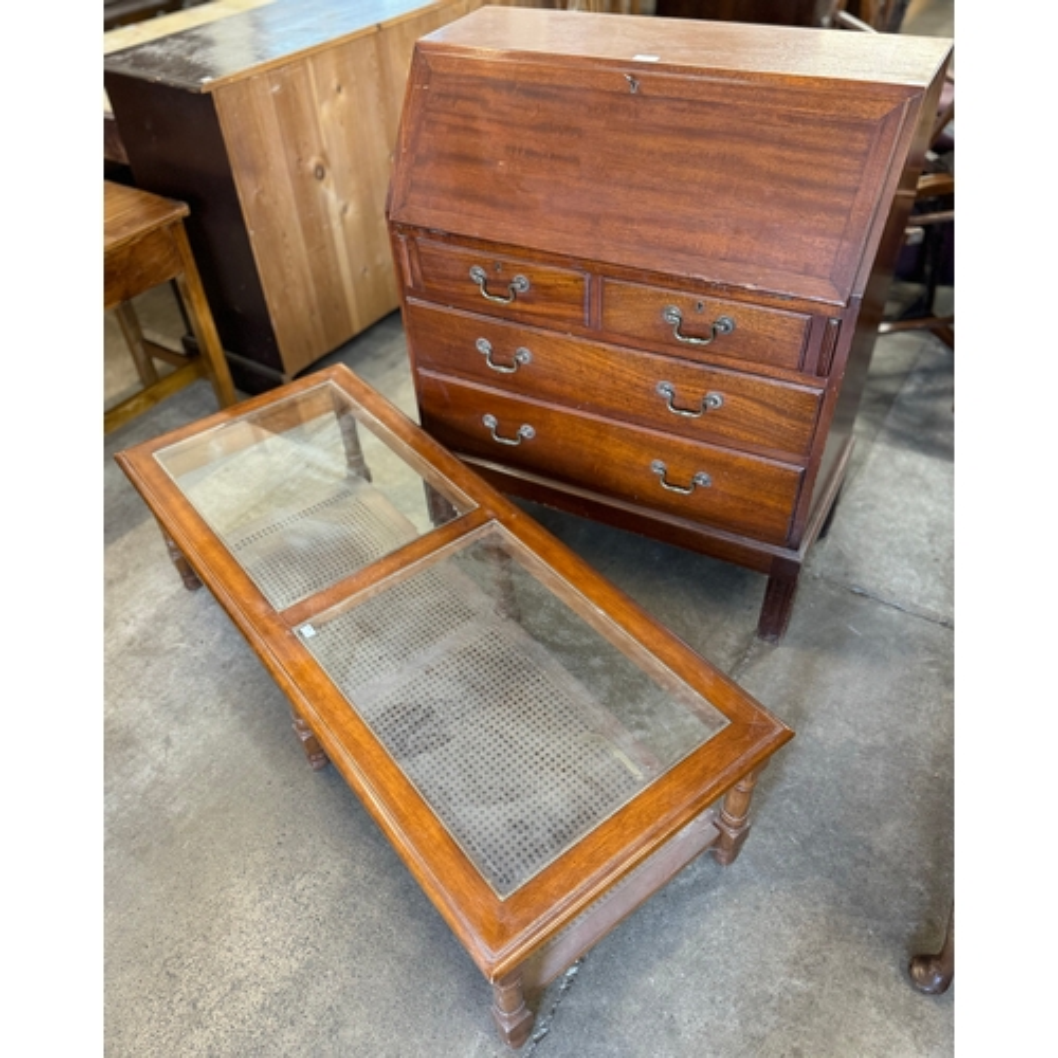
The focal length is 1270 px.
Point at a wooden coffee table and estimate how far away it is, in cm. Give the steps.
Location: (460, 671)
Opposite edges: (212, 417), (663, 881)
Apparent size = sqrt((663 - 212)**2 + (881 - 417)**2) = 647 px
Actual size ~ 97.9 cm
Distance = focal length * actual size / apparent size = 1270 * 97.9 / 647 = 192.2 cm
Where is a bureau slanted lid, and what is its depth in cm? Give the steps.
Location: (665, 142)
Opposite edges: (403, 130), (919, 155)
Apparent size = sqrt((919 - 403)**2 + (155 - 130)**2) = 517 px
Actual size ~ 80.0 cm
Distance = focal length * actual size / apparent size = 1270 * 80.0 / 517 = 196.5 cm
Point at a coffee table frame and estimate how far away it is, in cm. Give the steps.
Location: (390, 796)
Opposite edges: (187, 428), (650, 891)
Apparent size = sqrt((650 - 187)**2 + (891 - 428)**2) = 655 px
Actual size ~ 91.8 cm
Distance = focal length * actual size / apparent size = 1270 * 91.8 / 655 = 178.0 cm
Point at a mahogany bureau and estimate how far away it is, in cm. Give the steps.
Location: (654, 263)
Opposite edges: (608, 17), (760, 635)
Apparent size = sqrt((760 - 608)**2 + (635 - 17)**2) = 636 px
Actual size ~ 102.4 cm
Distance = focal length * actual size / apparent size = 1270 * 102.4 / 636 = 204.5 cm
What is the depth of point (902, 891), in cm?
199.2
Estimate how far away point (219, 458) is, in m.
2.353
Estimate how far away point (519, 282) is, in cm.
213.1
